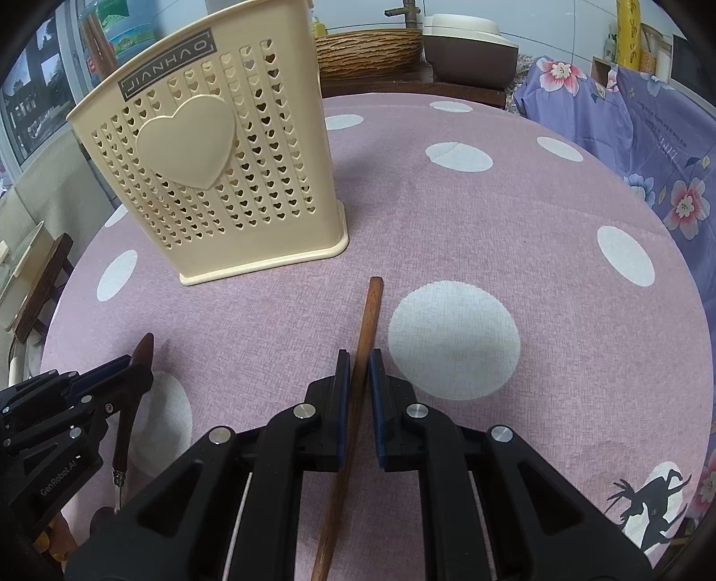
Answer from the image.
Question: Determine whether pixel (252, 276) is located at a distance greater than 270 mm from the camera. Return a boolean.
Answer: false

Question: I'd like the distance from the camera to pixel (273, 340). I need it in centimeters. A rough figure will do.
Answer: 14 cm

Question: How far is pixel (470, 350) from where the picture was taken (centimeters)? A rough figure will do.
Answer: 13 cm

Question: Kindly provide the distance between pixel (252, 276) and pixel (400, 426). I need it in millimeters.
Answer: 139 mm

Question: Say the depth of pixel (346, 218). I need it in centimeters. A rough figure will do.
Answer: 20 cm

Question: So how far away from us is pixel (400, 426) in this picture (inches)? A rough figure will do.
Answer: 3 in

